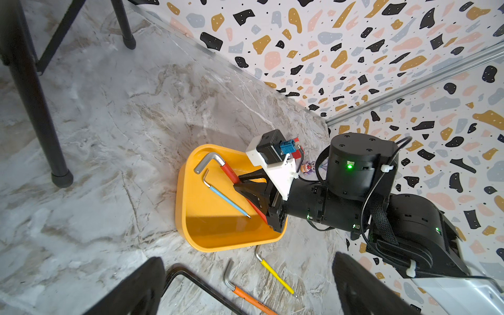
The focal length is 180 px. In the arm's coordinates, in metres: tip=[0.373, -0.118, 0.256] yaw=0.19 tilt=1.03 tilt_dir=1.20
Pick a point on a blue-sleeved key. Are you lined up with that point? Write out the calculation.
Blue-sleeved key: pixel (225, 198)
Where the gripper would land if it went straight down: (143, 243)
Offset right in the picture ≈ 0.136 m
Offset up in the picture ≈ 0.078 m
Picture right, in the arm's axes = (cos(yaw), sin(yaw)) = (cos(0.19), sin(0.19)) = (0.982, 0.189)
Picture up, in the arm's axes = (-sin(yaw), cos(yaw)) = (-0.189, 0.982)
Move = offset right · picture right + offset up · picture up = 0.136 · (0.982, 0.189) + 0.078 · (-0.189, 0.982) = (0.119, 0.102) m
New position = tip + move = (0.373, -0.118) + (0.119, 0.102) = (0.492, -0.016) m
Distance to move = √(0.119² + 0.102²) = 0.157 m
Lined up (within 0.02 m)? 0.157 ≥ 0.02, so no
